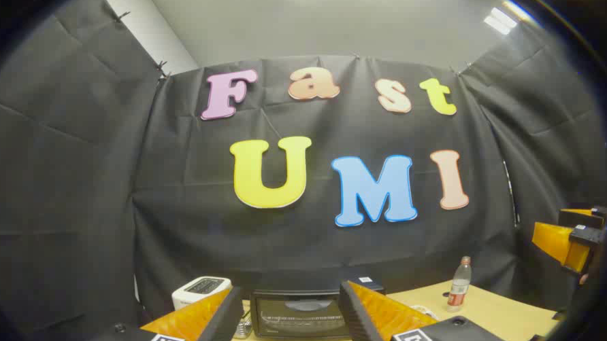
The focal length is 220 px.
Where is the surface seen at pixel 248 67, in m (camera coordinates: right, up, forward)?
(-0.325, 0.749, 1.206)

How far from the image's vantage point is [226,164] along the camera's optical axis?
3.001ft

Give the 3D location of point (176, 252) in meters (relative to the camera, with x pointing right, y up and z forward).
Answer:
(-0.548, -0.397, 0.764)

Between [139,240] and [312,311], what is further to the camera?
[139,240]

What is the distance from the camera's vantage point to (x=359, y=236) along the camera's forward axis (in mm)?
805

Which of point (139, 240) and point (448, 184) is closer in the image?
point (139, 240)

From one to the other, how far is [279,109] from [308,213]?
1.963ft

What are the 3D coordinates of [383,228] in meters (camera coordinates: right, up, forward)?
(0.330, -0.260, 0.814)

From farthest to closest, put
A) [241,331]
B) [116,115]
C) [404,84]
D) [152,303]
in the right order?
[404,84] → [116,115] → [152,303] → [241,331]

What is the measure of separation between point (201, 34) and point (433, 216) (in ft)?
10.79

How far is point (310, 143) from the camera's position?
94.6 cm

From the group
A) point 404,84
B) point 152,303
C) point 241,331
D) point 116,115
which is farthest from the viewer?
point 404,84

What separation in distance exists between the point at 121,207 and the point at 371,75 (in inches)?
58.80

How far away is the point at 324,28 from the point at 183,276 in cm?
286.4

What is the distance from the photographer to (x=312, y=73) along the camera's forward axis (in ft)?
3.78

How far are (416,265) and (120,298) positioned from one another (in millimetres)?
1242

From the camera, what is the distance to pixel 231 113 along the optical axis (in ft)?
3.46

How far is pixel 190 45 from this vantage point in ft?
7.45

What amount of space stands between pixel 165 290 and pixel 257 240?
1.802 feet

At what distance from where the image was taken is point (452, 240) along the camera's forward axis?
784 mm

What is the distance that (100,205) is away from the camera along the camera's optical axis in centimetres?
55.6

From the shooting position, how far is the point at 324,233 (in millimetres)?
812
